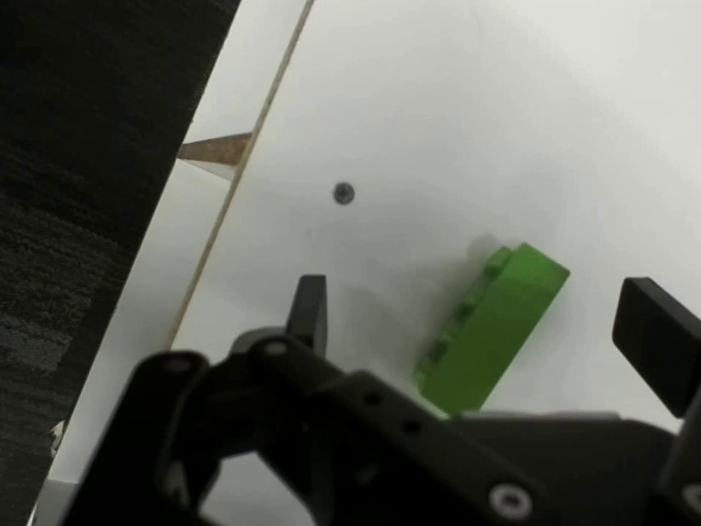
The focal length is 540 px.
How far off is the spot at pixel (627, 450) from whoever took this picture, in inches?
Answer: 3.4 inches
Which is nearest the camera out of the spot at pixel (483, 303) and the spot at pixel (597, 264)?
Answer: The spot at pixel (483, 303)
What is the distance between the camera and the spot at pixel (517, 104), in inches?
Answer: 7.7 inches
Let me know the depth of the spot at pixel (678, 191). (Unit: inches)
Answer: 9.2 inches
The spot at pixel (372, 364) and the spot at pixel (686, 380): which one is nearer to the camera?
Answer: The spot at pixel (686, 380)
